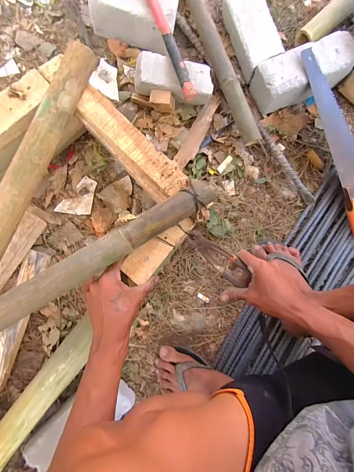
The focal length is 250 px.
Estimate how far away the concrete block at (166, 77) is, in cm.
59.7
